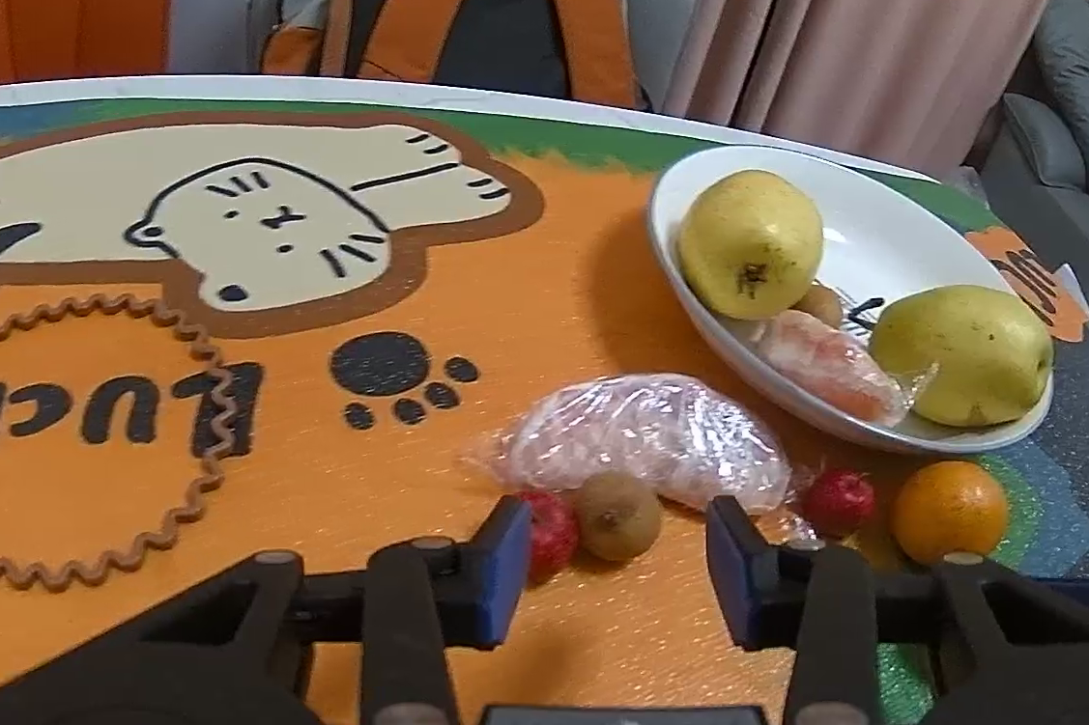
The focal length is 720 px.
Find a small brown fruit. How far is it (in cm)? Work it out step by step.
Pixel: (616, 506)
Opposite edges: (610, 471), (627, 560)
Span in the image = √((627 - 610)² + (560 - 471)²) = 91 px
Physical span ≈ 2.8 cm
Distance from the camera = focal length · physical span / span in the image = 720 · 2.8 / 91 = 22.2 cm
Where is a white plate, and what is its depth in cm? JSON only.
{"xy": [889, 249], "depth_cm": 38.0}
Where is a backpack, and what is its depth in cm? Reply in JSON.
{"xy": [475, 0], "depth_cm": 61.0}
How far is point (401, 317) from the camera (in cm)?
27.3
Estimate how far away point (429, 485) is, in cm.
22.2
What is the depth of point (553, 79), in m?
0.626
